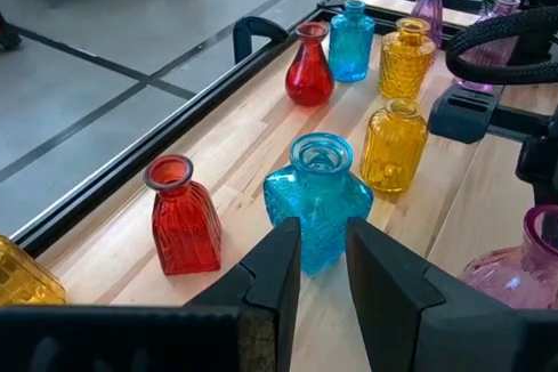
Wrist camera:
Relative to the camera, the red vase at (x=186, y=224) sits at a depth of 29.8 centimetres.
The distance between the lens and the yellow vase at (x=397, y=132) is 36.0 centimetres.
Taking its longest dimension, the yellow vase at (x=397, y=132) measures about 10.0 centimetres.
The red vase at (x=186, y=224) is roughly 5.2 centimetres across.
